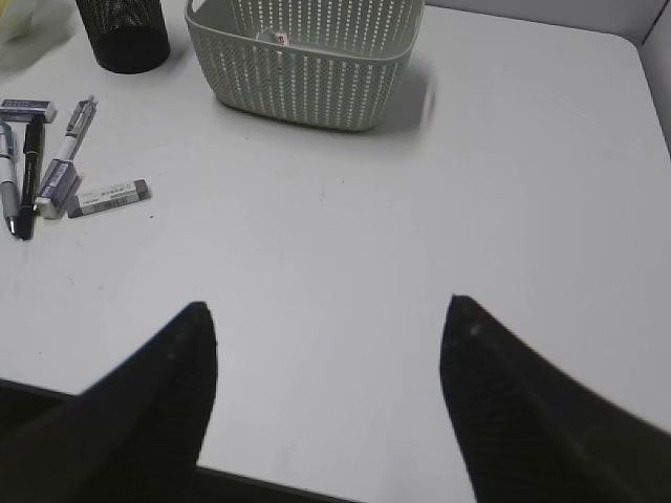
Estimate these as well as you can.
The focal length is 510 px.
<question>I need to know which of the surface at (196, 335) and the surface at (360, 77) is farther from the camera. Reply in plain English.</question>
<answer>The surface at (360, 77) is the more distant one.</answer>
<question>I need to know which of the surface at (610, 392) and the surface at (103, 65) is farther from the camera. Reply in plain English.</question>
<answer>The surface at (103, 65) is the more distant one.</answer>
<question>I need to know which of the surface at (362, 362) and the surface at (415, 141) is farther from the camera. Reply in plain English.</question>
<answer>The surface at (415, 141) is the more distant one.</answer>
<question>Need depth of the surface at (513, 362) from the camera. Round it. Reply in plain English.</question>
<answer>Roughly 4 inches from the viewpoint.</answer>
